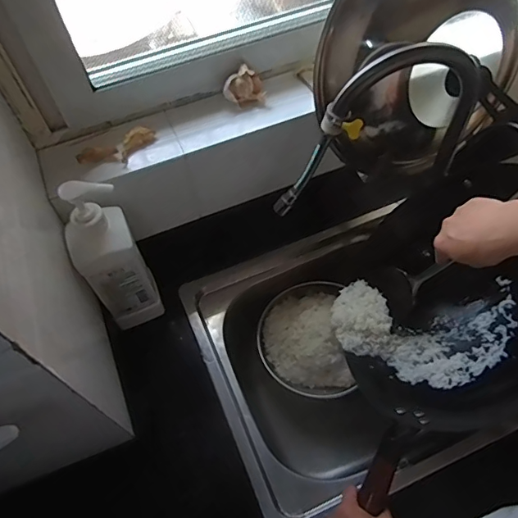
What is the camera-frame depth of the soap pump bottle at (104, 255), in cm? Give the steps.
Opposite edges: (71, 180), (136, 326)
Actual span across the view ≈ 21.7 cm
Span in the image = sqrt((136 - 71)^2 + (326 - 180)^2) = 160 px
Focal length ≈ 460 px
Distance from the camera = focal length * actual span / span in the image = 460 * 21.7 / 160 = 62.4 cm
